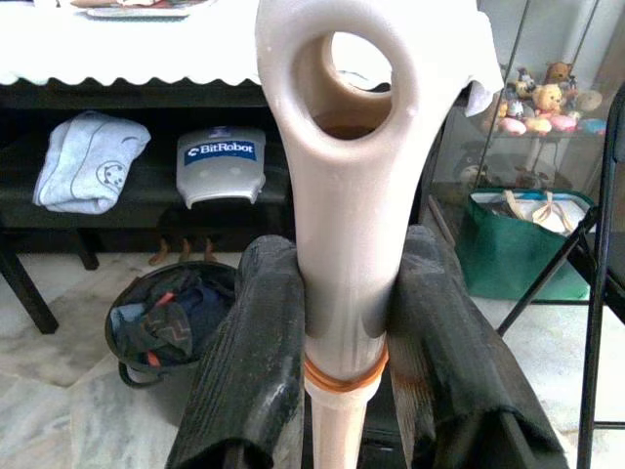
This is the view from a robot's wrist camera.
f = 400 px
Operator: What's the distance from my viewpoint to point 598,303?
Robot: ~68.9 centimeters.
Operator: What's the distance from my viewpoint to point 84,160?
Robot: ~77.1 centimeters.
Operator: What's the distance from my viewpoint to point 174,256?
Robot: ~129.2 centimeters.
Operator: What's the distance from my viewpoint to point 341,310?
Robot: ~8.2 centimeters.
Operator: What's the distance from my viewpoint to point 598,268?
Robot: ~68.7 centimeters.
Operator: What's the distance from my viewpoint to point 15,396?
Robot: ~93.3 centimeters.
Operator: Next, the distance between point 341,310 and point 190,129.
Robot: ~90.3 centimeters.
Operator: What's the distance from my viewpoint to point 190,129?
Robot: ~90.1 centimeters.
